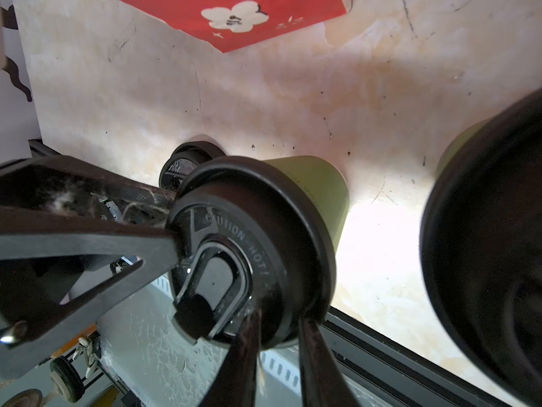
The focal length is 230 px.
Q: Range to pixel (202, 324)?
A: around 10 centimetres
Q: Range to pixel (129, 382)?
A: around 57 centimetres
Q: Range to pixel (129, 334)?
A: around 49 centimetres
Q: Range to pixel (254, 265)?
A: around 9 centimetres
